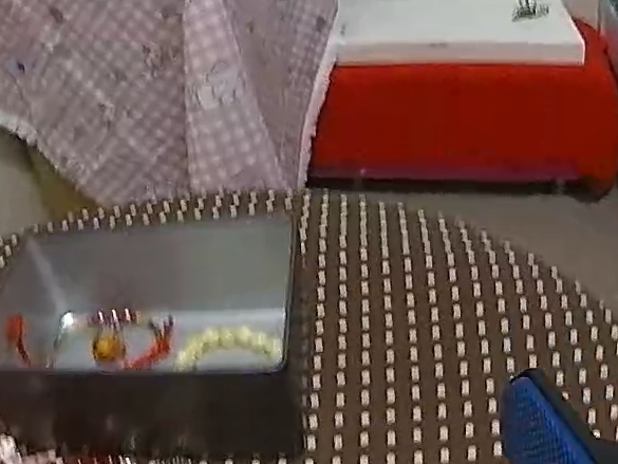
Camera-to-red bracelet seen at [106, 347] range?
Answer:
Looks like 34.1 centimeters.
